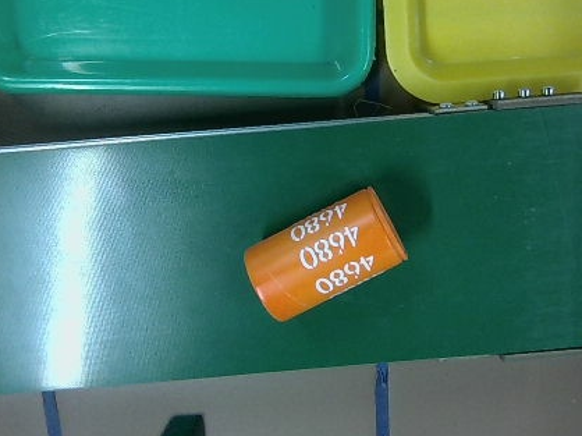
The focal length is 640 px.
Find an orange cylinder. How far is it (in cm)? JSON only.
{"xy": [343, 244], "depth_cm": 34.6}
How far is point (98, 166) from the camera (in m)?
0.372
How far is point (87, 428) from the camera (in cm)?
47.9
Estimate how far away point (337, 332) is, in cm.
39.3
